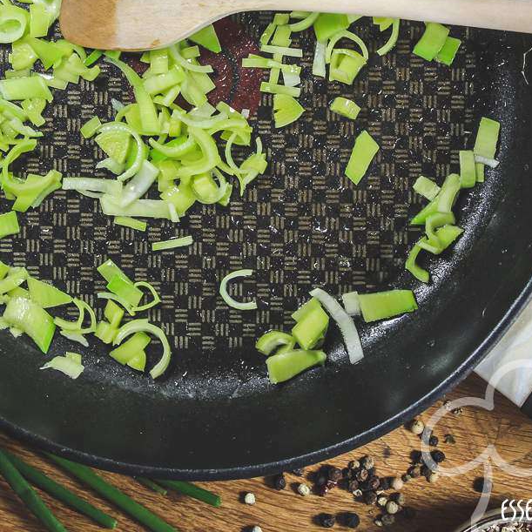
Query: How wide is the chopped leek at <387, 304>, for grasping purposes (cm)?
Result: 1.2 cm
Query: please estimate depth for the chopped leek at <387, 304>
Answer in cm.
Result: 43.2 cm
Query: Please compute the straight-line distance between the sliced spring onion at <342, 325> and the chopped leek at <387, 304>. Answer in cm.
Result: 2.1 cm
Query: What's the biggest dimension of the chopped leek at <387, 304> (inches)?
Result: 0.9 in
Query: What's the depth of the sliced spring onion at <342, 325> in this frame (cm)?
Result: 43.3 cm
